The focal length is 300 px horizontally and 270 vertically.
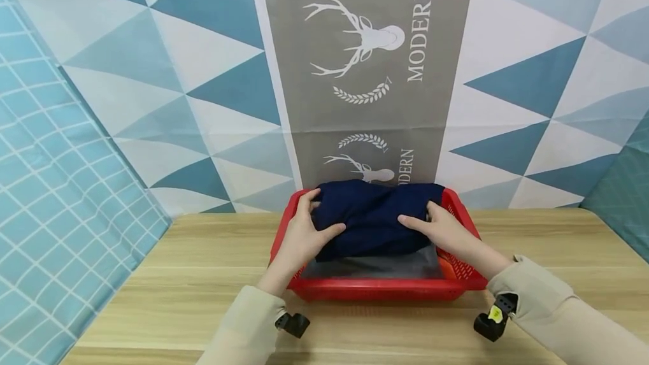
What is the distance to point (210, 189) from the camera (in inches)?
28.49

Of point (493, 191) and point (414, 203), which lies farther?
point (493, 191)

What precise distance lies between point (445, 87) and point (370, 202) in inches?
10.32

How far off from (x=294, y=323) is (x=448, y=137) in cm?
45.2

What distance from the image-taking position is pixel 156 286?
59.8cm

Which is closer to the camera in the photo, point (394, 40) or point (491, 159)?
point (394, 40)

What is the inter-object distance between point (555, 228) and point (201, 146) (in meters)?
0.78

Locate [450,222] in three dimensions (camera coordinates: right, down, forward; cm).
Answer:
(17.6, 6.3, 40.6)

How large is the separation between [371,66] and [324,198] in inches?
10.14

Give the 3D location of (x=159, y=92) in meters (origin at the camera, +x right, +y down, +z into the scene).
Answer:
(-0.302, -0.184, 0.555)

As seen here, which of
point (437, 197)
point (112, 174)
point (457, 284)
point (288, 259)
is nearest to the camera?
point (288, 259)

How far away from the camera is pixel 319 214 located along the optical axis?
1.509 feet

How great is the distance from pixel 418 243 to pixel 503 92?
328 millimetres

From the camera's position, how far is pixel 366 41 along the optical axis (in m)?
0.46

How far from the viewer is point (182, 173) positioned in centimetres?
69.2

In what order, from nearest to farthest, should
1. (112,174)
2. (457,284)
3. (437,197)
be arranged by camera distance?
(457,284), (437,197), (112,174)

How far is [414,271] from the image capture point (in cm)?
47.9

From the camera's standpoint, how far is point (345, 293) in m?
0.49

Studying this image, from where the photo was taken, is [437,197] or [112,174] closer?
[437,197]

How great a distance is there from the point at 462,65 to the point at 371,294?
44.5 centimetres

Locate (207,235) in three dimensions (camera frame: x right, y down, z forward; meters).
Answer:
(-0.276, 0.139, 0.714)

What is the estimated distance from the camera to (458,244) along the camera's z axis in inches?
14.76

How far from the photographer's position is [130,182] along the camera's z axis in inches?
26.19
